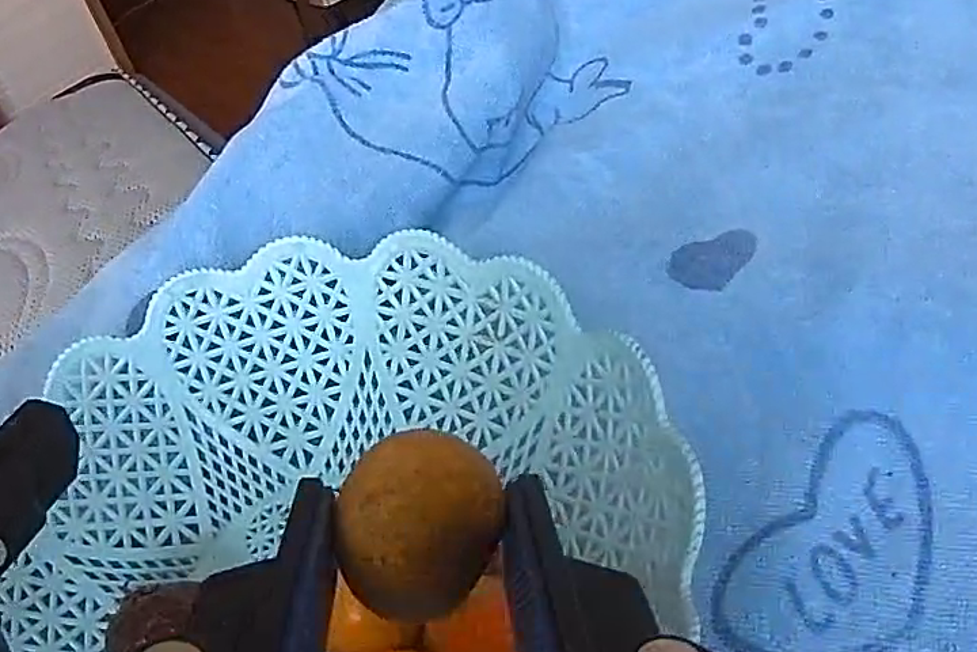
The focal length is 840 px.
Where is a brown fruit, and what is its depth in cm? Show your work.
Pixel: (422, 499)
Endpoints: (372, 608), (456, 439)
Size in pixels = √((456 − 372)² + (608 − 439)²) = 189 px
True size ≈ 2.8 cm
Depth = focal length × true size ÷ size in pixels = 840 × 2.8 ÷ 189 = 12.4 cm
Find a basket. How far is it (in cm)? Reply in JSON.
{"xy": [257, 376], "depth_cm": 27.7}
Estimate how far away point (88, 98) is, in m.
2.148
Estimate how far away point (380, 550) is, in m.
0.113
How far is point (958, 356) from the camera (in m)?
0.220
